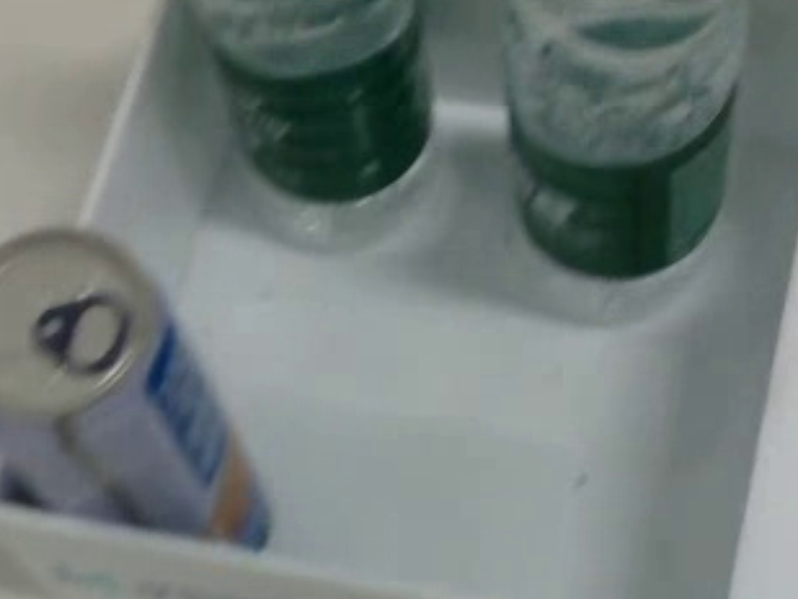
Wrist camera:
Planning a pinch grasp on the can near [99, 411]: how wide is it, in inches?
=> Somewhere near 2.1 inches.
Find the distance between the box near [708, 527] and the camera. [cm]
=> Depth: 45.5 centimetres.
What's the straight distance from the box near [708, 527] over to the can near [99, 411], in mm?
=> About 192 millimetres.
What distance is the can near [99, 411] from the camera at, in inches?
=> Depth: 13.9 inches.
